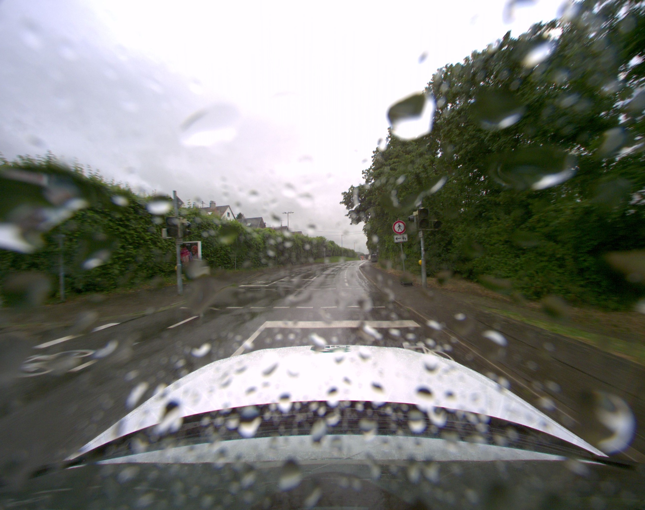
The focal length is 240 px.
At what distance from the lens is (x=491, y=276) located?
807 centimetres

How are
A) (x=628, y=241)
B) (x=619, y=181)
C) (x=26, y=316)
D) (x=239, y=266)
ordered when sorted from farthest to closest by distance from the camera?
(x=239, y=266) > (x=26, y=316) > (x=628, y=241) > (x=619, y=181)

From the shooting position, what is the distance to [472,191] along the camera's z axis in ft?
31.9

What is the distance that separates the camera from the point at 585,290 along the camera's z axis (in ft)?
20.6

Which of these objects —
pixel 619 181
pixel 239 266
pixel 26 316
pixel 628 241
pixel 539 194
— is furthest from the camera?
pixel 239 266

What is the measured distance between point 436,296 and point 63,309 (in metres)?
11.3

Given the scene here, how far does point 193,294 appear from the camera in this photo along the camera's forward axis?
967 centimetres

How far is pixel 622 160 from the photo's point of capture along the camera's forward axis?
16.5ft

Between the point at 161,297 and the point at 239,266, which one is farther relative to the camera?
the point at 239,266

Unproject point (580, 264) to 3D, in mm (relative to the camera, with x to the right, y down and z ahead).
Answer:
(6435, 267, 6136)

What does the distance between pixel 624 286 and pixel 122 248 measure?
15.8 metres

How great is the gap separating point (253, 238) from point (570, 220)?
21.3 metres

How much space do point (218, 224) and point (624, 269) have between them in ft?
62.2

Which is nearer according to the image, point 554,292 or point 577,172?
point 577,172

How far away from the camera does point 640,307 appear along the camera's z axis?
18.0 feet

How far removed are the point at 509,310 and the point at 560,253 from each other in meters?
2.44

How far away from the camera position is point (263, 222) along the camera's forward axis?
63341 mm

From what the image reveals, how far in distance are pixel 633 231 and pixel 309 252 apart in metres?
40.8

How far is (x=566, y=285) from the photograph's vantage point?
643cm

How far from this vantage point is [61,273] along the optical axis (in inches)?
299

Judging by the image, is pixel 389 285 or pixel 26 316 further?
pixel 389 285

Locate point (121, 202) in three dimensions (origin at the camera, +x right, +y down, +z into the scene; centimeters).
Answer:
(-803, -199, 942)

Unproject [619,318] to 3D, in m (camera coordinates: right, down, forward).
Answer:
(6.71, 1.47, 5.53)
